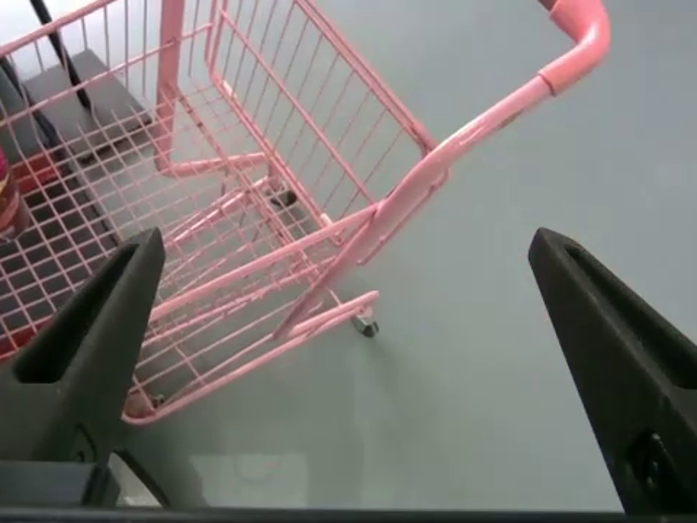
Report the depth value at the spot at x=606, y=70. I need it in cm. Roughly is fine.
174
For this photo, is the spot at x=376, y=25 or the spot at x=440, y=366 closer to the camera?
spot at x=440, y=366
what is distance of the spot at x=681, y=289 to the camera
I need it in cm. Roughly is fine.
148
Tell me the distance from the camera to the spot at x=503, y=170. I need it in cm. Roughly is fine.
149
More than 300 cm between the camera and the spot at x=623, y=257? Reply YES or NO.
NO
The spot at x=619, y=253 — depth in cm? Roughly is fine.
148
